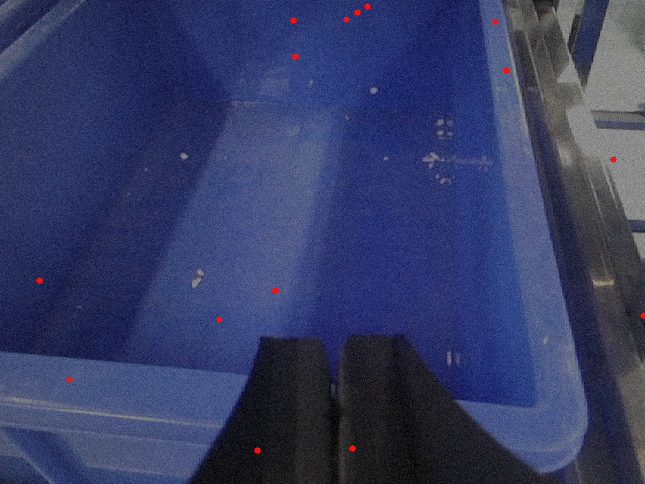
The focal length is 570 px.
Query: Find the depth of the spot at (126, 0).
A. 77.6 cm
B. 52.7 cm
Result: B.
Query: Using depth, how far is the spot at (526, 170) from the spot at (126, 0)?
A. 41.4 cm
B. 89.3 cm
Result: A.
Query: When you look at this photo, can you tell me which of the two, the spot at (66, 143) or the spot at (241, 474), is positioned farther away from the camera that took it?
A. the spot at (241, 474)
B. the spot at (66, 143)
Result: B.
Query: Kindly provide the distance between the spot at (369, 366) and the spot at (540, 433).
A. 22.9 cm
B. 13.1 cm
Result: B.
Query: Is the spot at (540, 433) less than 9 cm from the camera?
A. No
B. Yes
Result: A.
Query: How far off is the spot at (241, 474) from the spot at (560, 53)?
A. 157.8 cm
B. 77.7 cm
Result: B.
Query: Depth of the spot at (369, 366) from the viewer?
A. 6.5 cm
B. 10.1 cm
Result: B.
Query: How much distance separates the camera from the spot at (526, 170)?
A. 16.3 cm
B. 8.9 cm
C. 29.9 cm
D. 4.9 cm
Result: C.
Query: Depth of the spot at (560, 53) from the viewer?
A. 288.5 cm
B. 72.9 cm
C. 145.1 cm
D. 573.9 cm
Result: B.
